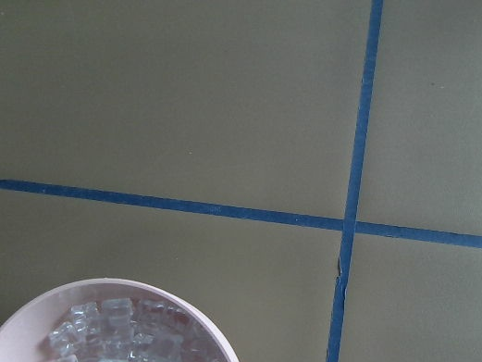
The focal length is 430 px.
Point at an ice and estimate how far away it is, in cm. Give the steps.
Position in the image: (67, 340)
Edge pixels: (55, 329), (76, 350)
Apparent span = sqrt((76 - 55)^2 + (350 - 329)^2) = 30 px
Real span ≈ 2.2 cm
Depth = focal length * real span / apparent span = 430 * 2.2 / 30 = 31.5 cm
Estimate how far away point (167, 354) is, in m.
0.33
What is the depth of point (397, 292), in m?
0.37
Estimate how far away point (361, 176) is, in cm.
37.9
